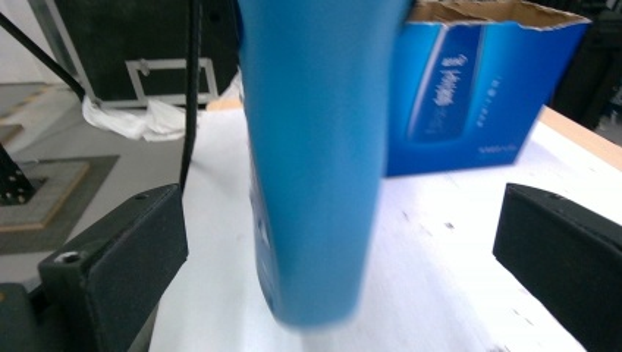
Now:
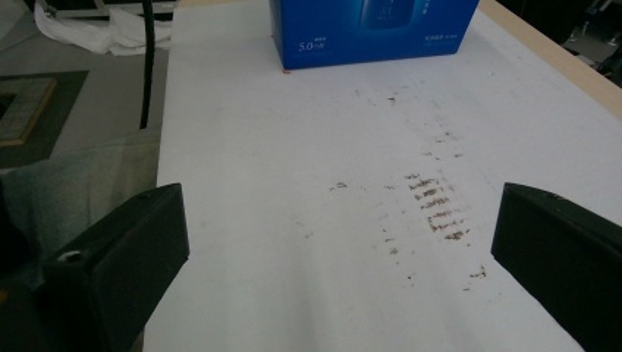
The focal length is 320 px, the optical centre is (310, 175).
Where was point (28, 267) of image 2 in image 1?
out of view
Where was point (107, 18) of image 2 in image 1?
[146, 108]
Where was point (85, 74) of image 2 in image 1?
[116, 158]
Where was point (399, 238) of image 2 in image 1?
out of view
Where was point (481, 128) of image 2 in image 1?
hidden
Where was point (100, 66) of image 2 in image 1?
[131, 151]
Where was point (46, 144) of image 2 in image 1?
[65, 228]
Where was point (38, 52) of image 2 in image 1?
[79, 137]
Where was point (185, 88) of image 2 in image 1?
[204, 206]
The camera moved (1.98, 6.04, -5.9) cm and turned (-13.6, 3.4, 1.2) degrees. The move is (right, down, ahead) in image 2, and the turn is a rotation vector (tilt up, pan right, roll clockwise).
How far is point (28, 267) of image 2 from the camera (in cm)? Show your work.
In image 1: out of view, so can't triangulate
Depth ~ 33.7 cm
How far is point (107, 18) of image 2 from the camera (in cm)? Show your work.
In image 1: (146, 108)
Lens distortion: small
With the camera's turn undone = (146, 108) rotated by (13.6, -3.4, -1.2) degrees = (104, 23)
Shift in y = 23 - 18 = 5 px, too small to triangulate
Depth ~ 161.4 cm
